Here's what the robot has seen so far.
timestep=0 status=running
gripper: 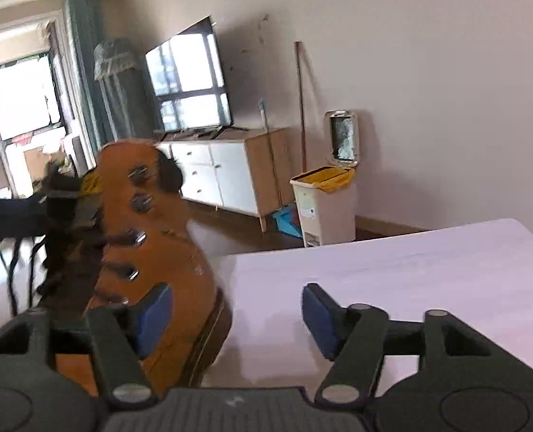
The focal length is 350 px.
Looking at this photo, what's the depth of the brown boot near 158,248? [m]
I'd say 0.21 meters.
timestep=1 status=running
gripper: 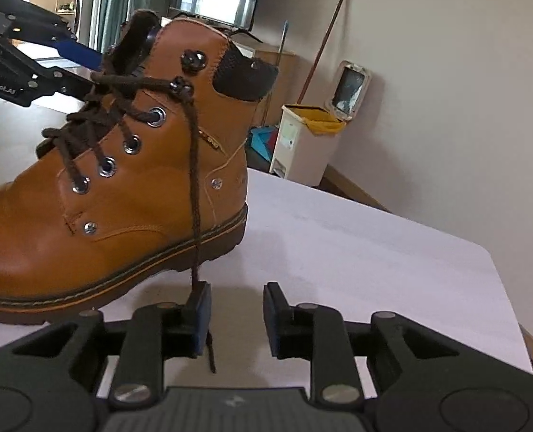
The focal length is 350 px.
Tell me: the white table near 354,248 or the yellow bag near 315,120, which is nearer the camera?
Pretty sure it's the white table.
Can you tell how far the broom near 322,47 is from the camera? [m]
1.80 meters, roughly.
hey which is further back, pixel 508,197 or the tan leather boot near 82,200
It would be pixel 508,197.
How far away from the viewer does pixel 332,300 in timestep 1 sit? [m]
I'd say 0.28 meters.
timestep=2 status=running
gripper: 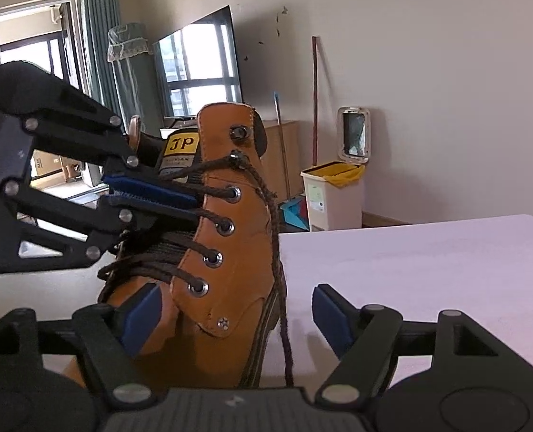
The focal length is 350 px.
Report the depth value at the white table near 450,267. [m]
Close to 0.32 meters.
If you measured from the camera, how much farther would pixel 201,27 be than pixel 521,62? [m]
That's about 1.23 meters.
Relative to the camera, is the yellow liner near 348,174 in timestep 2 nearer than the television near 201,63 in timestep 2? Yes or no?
Yes.
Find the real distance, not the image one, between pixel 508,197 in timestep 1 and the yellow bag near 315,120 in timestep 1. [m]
Roughly 0.99 meters in a straight line.
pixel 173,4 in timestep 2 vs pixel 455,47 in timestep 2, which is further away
The farther one is pixel 173,4 in timestep 2.
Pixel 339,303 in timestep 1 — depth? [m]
0.28 meters, roughly.
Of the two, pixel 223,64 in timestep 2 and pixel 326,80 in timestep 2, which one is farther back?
Pixel 223,64 in timestep 2.
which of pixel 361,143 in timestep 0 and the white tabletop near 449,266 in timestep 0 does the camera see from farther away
I'd go with pixel 361,143 in timestep 0.
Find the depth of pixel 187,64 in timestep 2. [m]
Somewhere near 2.61 meters.
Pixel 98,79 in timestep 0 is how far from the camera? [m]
Somewhere near 3.01 meters.
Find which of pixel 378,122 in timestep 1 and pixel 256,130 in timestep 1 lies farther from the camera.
Pixel 256,130 in timestep 1 is deeper.
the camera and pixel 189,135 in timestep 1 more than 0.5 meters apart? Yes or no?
No.
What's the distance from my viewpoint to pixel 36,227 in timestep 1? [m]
Its depth is about 0.18 meters.
